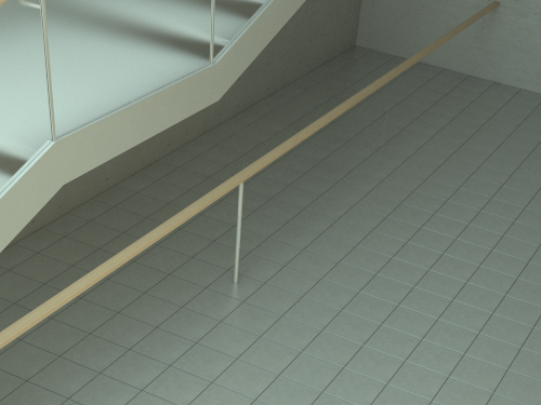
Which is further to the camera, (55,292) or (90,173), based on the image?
(90,173)

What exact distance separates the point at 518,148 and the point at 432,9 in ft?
8.48

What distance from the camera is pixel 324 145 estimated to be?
9494 mm

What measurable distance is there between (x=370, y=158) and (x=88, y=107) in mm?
4602

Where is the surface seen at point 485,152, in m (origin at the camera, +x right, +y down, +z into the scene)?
(2.17, -0.48, 9.69)

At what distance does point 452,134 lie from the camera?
395 inches

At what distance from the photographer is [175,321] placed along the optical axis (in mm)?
6500

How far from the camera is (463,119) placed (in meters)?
10.5

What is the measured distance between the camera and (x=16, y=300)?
6579 millimetres

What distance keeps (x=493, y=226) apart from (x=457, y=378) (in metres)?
2.41

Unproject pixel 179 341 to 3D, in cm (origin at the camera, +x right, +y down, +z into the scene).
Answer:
(-63, 94, 628)

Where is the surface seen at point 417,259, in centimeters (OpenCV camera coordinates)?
(119, 46, 758)

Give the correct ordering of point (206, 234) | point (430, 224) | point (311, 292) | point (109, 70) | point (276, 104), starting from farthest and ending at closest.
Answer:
point (276, 104) > point (430, 224) > point (206, 234) > point (311, 292) > point (109, 70)

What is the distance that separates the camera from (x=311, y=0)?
1088 cm

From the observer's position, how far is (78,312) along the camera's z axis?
256 inches

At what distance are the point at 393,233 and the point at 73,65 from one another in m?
3.73

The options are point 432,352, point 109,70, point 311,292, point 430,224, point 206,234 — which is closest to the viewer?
point 109,70

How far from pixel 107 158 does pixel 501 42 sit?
724 cm

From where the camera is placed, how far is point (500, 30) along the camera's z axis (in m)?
11.4

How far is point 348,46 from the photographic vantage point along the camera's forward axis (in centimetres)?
1219

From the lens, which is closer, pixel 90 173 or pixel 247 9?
pixel 247 9

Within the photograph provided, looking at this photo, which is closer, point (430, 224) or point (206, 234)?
point (206, 234)

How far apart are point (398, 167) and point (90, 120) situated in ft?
14.9
